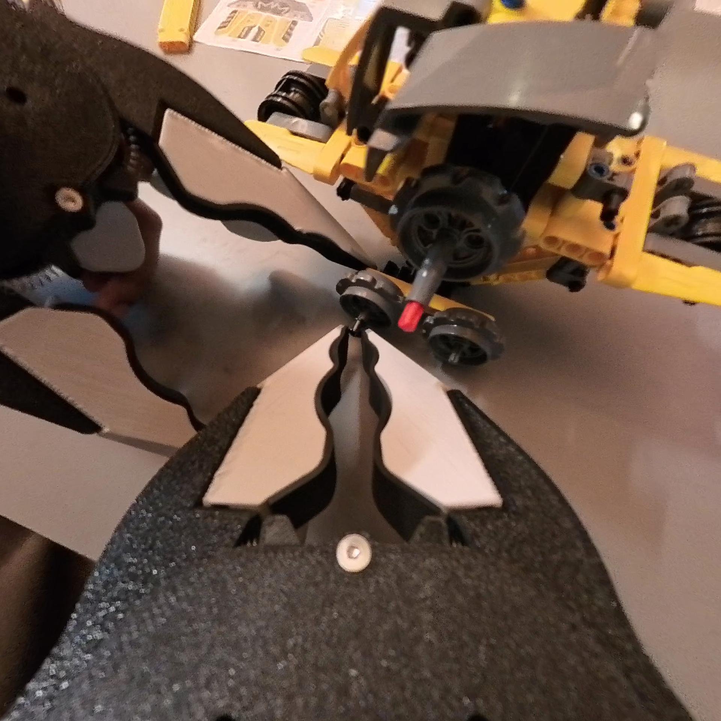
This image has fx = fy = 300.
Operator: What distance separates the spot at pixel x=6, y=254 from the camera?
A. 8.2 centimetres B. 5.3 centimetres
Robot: A
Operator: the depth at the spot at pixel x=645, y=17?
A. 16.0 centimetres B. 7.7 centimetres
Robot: B
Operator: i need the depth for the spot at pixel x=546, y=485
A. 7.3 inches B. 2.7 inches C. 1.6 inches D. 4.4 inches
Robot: B
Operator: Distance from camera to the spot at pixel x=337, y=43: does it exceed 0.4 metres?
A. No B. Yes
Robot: A
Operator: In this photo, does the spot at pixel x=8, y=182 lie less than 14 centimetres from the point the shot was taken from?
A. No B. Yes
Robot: B
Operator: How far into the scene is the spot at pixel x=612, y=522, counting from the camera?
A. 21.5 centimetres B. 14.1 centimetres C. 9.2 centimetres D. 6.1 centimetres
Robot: B
